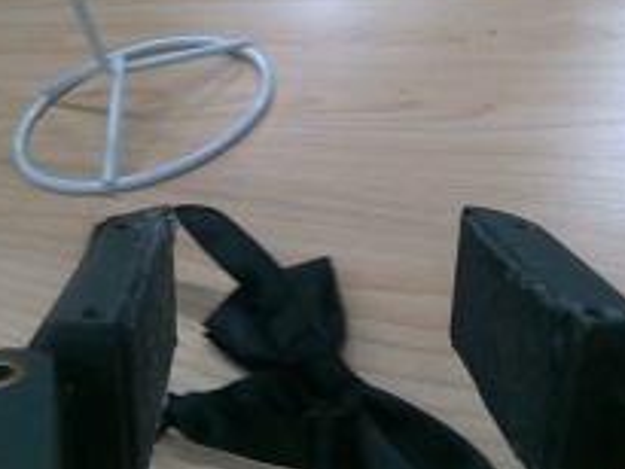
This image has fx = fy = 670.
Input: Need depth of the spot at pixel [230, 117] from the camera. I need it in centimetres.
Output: Approx. 31.9 centimetres.
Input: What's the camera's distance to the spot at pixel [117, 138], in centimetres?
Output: Approx. 29.4 centimetres.
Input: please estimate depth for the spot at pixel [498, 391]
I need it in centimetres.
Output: Approx. 9.2 centimetres.
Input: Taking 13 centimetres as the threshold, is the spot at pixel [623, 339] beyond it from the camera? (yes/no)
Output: No.
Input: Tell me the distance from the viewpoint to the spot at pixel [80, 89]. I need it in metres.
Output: Approx. 0.367 metres.
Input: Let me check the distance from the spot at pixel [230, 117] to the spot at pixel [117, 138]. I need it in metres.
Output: Approx. 0.056 metres.
